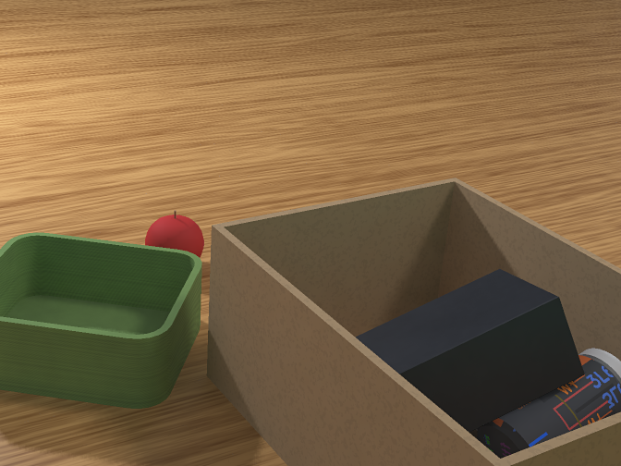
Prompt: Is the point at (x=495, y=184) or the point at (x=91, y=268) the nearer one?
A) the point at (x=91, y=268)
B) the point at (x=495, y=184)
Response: A)

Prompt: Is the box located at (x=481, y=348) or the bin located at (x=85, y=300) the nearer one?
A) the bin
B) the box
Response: B)

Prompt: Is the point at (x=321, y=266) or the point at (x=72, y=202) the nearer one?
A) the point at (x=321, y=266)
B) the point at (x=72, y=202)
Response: A)

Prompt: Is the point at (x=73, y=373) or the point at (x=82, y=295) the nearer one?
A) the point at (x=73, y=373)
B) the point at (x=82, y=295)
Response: A)

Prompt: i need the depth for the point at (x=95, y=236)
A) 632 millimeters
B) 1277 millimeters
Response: B)

